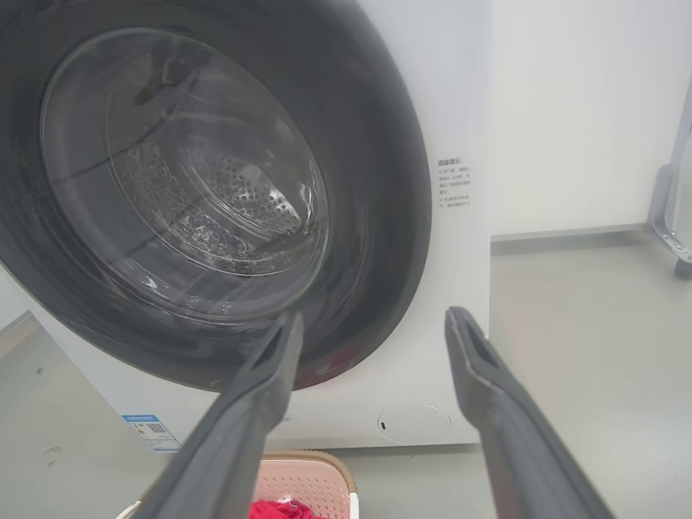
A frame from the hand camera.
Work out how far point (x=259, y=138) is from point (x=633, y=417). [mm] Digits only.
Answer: 625
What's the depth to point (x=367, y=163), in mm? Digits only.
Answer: 293
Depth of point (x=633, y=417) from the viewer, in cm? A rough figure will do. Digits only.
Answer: 47
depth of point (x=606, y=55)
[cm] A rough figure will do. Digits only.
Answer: 67
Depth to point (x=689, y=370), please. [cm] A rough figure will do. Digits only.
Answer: 48
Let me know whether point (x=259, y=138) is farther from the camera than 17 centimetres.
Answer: yes
